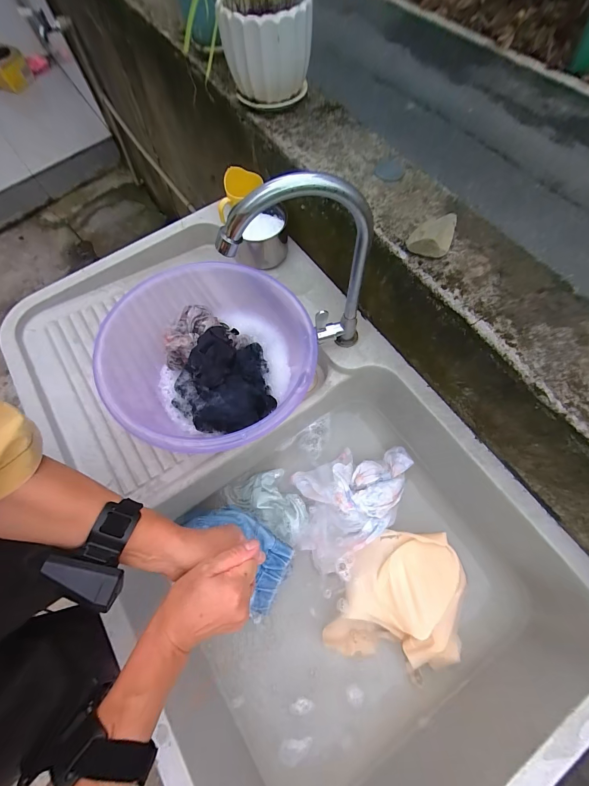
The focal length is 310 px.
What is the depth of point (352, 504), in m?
0.553
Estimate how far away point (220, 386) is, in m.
0.439
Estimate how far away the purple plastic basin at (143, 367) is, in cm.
51.9
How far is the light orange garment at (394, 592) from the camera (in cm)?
52.1
